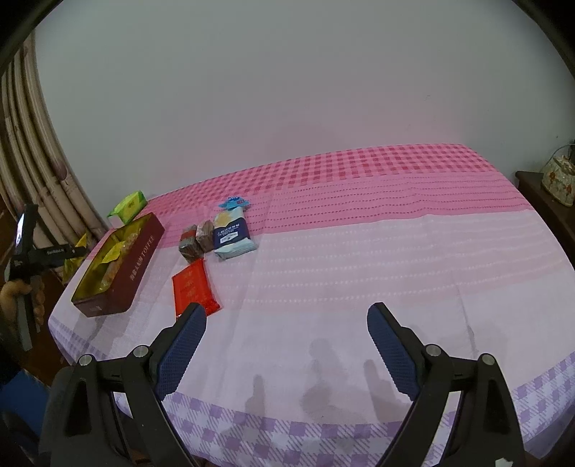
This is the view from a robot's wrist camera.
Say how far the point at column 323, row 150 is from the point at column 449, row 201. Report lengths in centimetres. 33.8
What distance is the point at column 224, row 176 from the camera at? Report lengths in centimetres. 59.1
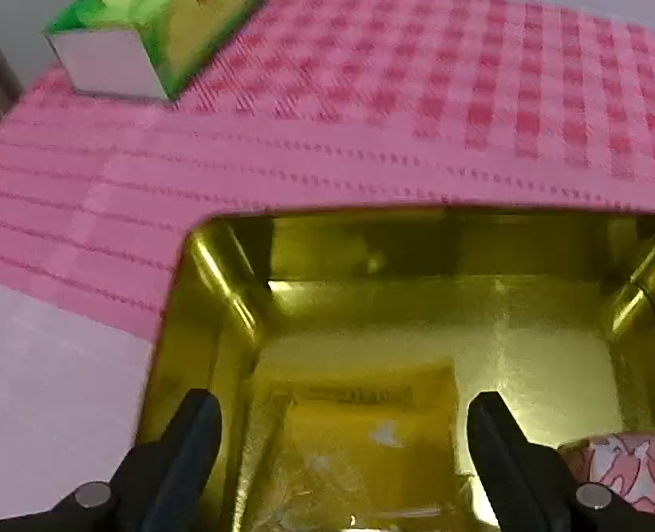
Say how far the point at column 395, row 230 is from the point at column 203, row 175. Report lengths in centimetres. 12.4
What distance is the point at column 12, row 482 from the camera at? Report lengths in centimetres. 16.7
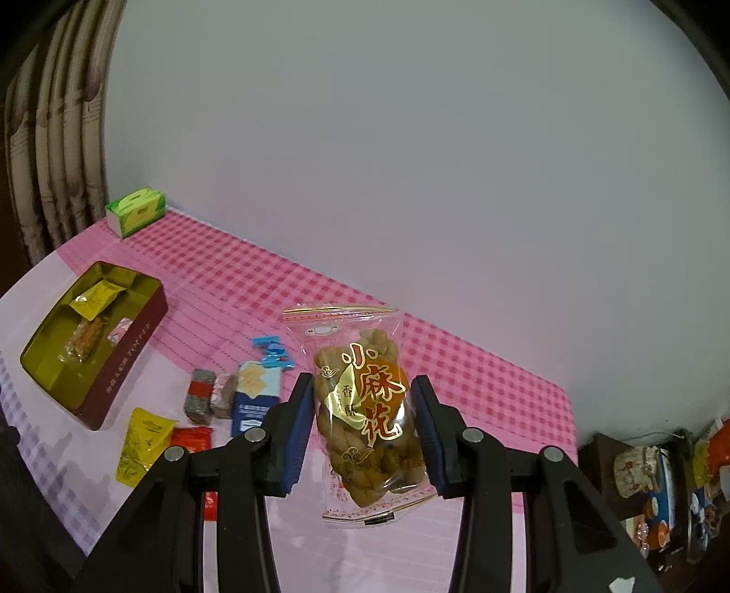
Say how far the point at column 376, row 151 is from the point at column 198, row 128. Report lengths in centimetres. 38.9
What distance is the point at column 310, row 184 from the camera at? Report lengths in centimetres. 43.3
